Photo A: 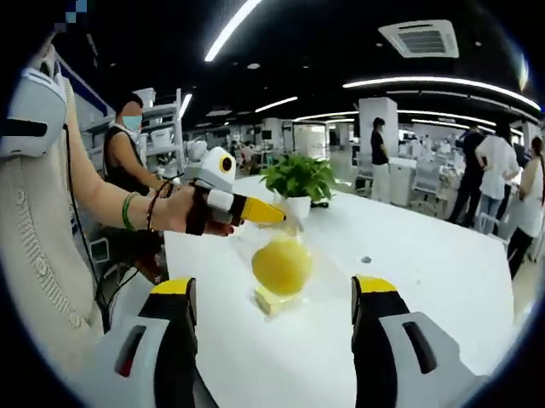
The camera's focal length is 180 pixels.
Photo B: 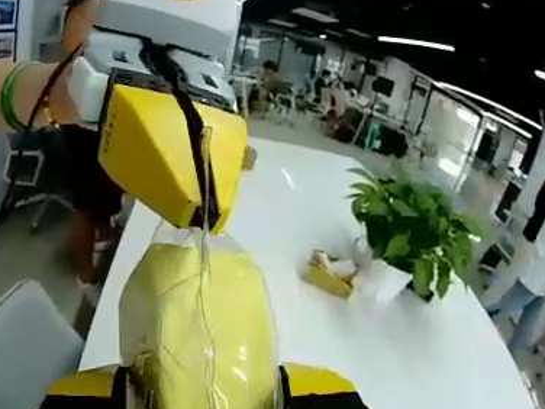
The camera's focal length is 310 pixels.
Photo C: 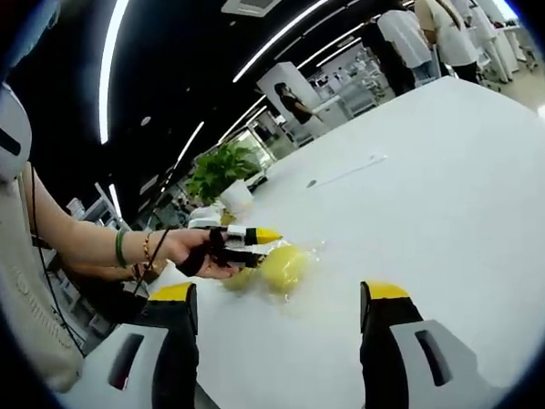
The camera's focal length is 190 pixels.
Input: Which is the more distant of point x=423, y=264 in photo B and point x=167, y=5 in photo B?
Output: Looks like point x=423, y=264 in photo B.
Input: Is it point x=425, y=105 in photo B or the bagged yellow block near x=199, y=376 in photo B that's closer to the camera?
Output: The bagged yellow block near x=199, y=376 in photo B.
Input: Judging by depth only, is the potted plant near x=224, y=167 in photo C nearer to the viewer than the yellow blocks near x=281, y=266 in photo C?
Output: no
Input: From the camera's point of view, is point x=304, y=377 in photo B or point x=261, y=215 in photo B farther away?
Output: Point x=261, y=215 in photo B is the more distant one.
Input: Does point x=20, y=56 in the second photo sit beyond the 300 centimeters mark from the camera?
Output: no
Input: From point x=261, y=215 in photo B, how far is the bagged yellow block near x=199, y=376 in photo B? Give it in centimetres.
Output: I'd say 92.8 centimeters.
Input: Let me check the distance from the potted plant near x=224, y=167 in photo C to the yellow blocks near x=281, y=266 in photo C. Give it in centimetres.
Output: That's roughly 66.1 centimeters.
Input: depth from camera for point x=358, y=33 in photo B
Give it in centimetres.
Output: The camera is 521.7 centimeters from point x=358, y=33 in photo B.
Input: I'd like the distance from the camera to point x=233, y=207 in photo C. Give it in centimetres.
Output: It's about 91.8 centimeters away.
